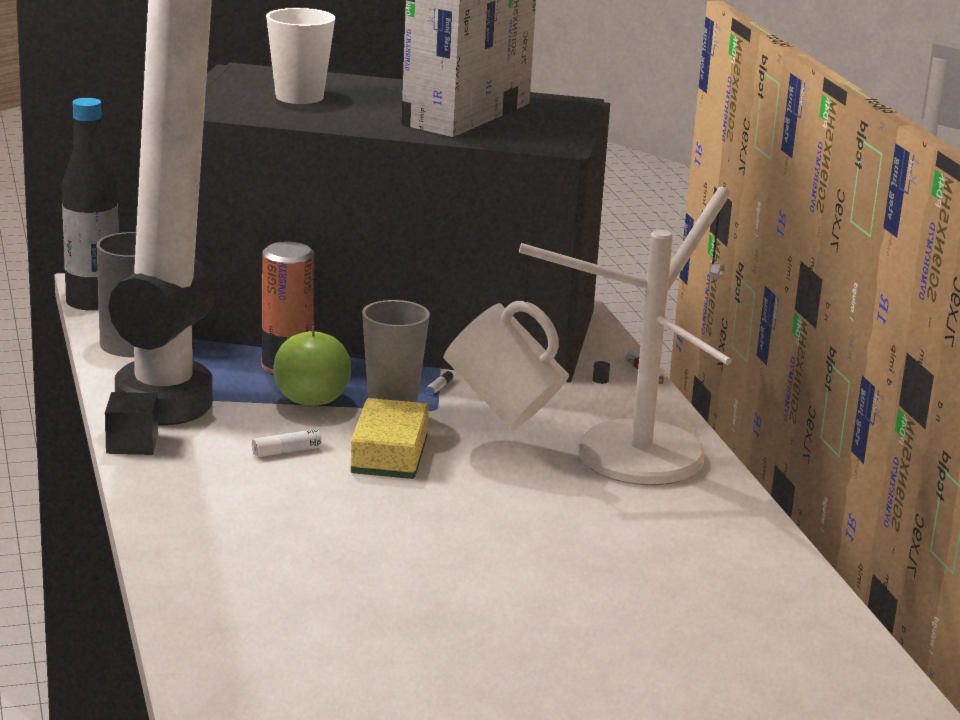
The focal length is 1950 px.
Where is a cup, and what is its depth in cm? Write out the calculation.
Position in the image: (394, 348)
Edge pixels: (388, 399), (397, 300)
Size in the image = sqrt((397 - 388)^2 + (399 - 300)^2) = 99 px
Physical size ≈ 10.2 cm
Distance from the camera = focal length * physical size / size in the image = 1950 * 10.2 / 99 = 200.9 cm
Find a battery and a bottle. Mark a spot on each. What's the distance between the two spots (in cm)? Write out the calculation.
Battery: at (286, 443), depth ≈ 186.0 cm
Bottle: at (86, 205), depth ≈ 211.3 cm
Difference in the image plane ≈ 34.6 cm
Depth difference = 211.3 - 186.0 = 25.3 cm
Distance = sqrt(difference in the image plane^2 + depth difference^2) = sqrt(34.6^2 + 25.3^2) = 42.9 cm
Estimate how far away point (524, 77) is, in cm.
209.3
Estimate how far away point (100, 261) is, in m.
2.027
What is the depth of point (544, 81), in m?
5.852
